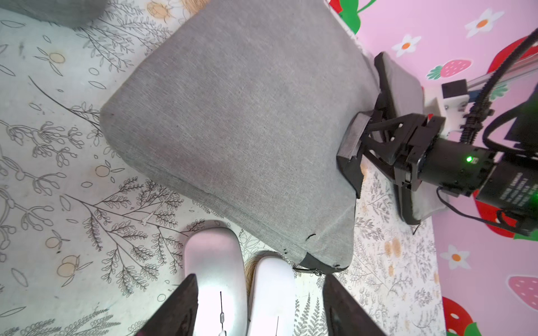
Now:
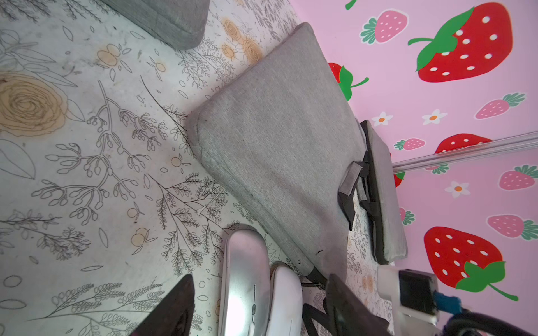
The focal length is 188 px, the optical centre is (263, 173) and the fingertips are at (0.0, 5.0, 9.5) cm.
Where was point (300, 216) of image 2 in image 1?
[279, 200]
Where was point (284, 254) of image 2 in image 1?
[266, 245]
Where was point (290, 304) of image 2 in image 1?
[279, 298]
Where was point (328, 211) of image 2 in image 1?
[321, 185]
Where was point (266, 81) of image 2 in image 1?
[208, 37]
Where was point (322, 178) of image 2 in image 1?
[308, 146]
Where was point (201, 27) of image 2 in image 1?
out of view
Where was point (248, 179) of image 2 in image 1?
[193, 173]
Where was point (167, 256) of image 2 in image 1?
[110, 278]
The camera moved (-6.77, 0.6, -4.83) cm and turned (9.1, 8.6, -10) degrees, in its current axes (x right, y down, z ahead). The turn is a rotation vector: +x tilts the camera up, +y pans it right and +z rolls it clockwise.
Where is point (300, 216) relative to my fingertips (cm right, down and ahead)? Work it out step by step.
Match in image 1: (279, 200)
Lens distortion: small
With the camera's turn undone = (279, 200) rotated by (-9.1, -8.6, 10) degrees = (243, 231)
Shift in x = 243 - 300 = -57 px
Pixels from centre = 243 - 263 = -20 px
Depth = (focal length × move right - pixels from centre × move ahead) / shift = (188 × (-6.77) - (-20) × (-4.83)) / (-57) = (-1272.76 - 96.6) / (-57) = -1369.36 / (-57) = 24.0 cm
Right of the camera ≈ 4.8 cm
Down from the camera ≈ 5.2 cm
Offset = (right, down, depth) - fingertips = (4.8, 5.2, 24.0) - (0.0, 5.0, 9.5) = (4.8, 0.2, 14.5) cm
Between the fingers? no
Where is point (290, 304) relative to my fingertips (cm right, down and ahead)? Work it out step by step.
Match in image 1: (279, 298)
Lens distortion: small
With the camera's turn undone = (279, 298) rotated by (-9.1, -8.6, 10) degrees = (223, 346)
Shift in x = 223 - 290 = -67 px
Pixels from centre = 223 - 263 = -40 px
Depth = (focal length × move right - pixels from centre × move ahead) / shift = (188 × (-6.77) - (-40) × (-4.83)) / (-67) = (-1272.76 - 193.2) / (-67) = -1465.96 / (-67) = 21.9 cm
Right of the camera ≈ 3.3 cm
Down from the camera ≈ 14.4 cm
Offset = (right, down, depth) - fingertips = (3.3, 14.4, 21.9) - (0.0, 5.0, 9.5) = (3.3, 9.4, 12.4) cm
Between the fingers? no
